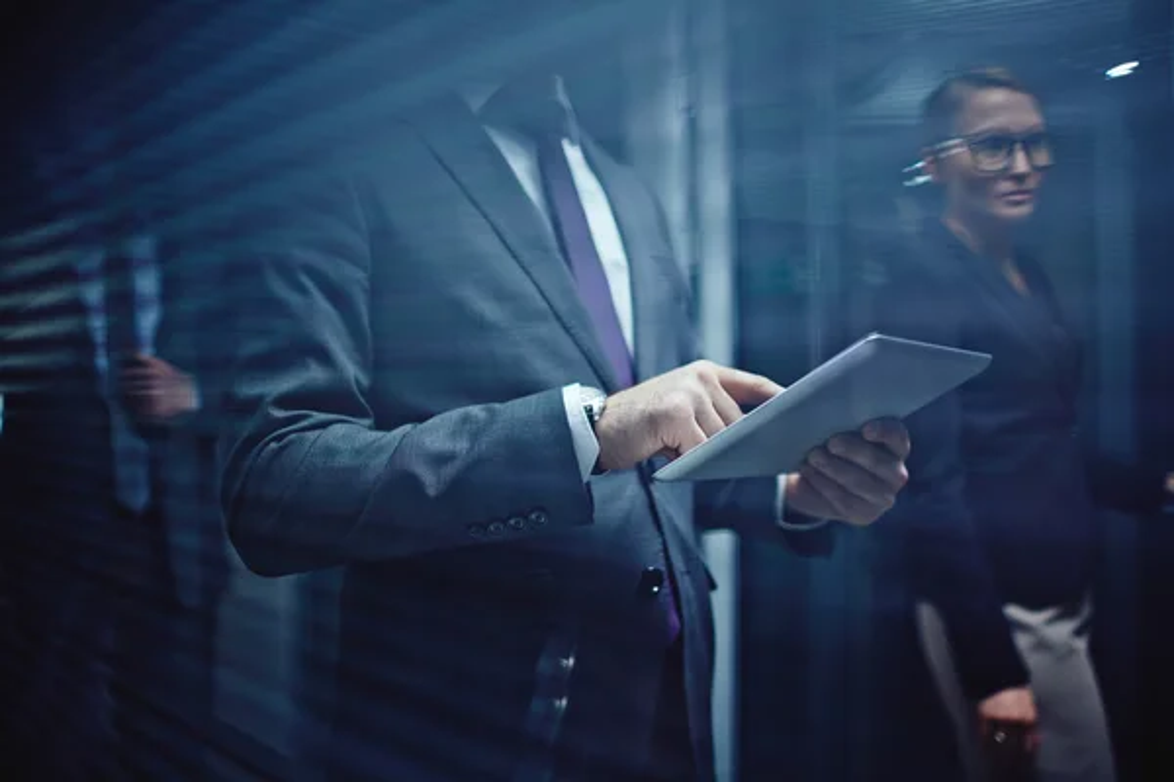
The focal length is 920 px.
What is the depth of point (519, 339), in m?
0.812
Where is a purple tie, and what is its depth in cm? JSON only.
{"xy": [597, 307], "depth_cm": 88.0}
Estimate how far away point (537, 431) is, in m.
0.739
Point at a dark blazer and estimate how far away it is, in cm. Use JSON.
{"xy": [994, 452], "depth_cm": 110.4}
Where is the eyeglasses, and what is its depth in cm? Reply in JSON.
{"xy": [1002, 149], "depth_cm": 113.3}
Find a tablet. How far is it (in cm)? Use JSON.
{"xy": [826, 409], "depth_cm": 70.0}
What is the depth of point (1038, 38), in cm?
121.2
